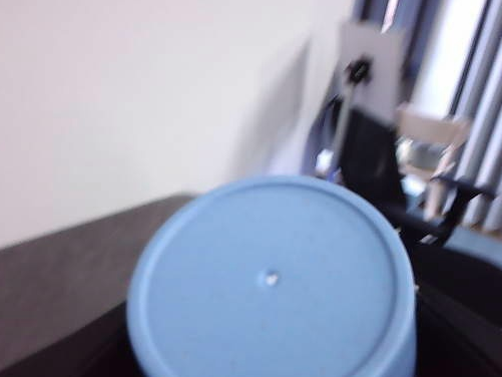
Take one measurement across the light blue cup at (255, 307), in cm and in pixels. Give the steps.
Physical span ≈ 5.5 cm
Opposite edges: (127, 307), (413, 307)
Span in the image = 413 − 127 = 286 px
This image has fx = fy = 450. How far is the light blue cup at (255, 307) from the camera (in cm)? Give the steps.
Depth = focal length × physical span / span in the image = 450 × 5.5 / 286 = 8.7 cm
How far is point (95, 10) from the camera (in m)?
0.704
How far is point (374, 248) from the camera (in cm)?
9.5
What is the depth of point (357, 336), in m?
0.083
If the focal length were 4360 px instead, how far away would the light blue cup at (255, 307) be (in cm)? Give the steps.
Depth = focal length × physical span / span in the image = 4360 × 5.5 / 286 = 83.8 cm
